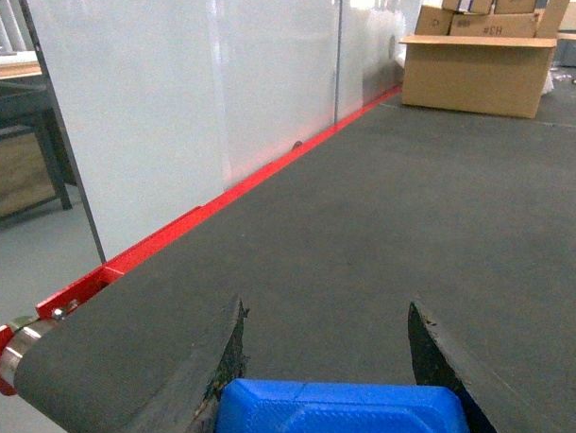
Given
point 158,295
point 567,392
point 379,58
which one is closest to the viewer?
point 567,392

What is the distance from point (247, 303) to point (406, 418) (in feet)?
1.384

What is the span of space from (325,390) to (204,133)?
756 millimetres

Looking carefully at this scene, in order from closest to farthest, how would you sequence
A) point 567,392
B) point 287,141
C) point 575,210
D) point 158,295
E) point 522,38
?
point 567,392 → point 158,295 → point 575,210 → point 287,141 → point 522,38

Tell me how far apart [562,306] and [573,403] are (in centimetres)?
14.9

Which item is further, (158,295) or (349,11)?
(349,11)

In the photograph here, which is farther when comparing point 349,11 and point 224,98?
point 349,11

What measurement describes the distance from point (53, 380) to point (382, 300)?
373 millimetres

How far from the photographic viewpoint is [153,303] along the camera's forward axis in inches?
18.55

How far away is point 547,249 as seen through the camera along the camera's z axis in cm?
56.0

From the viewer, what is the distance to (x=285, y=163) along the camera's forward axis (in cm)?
90.6

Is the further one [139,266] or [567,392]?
[139,266]

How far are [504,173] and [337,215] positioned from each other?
0.433 m

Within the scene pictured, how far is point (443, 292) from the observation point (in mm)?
478

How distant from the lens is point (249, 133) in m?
0.834

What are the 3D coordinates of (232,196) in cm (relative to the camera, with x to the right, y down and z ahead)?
(-10.9, -4.0, 75.3)

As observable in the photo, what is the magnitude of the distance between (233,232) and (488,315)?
1.269 ft

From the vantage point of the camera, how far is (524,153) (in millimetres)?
936

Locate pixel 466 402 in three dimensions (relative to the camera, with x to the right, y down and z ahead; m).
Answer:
(0.032, 0.033, 0.066)

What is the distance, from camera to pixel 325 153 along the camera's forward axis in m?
0.952

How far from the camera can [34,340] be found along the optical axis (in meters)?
0.443

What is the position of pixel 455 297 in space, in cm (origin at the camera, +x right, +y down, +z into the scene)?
(21.0, 10.2, 46.8)

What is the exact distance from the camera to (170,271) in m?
0.530
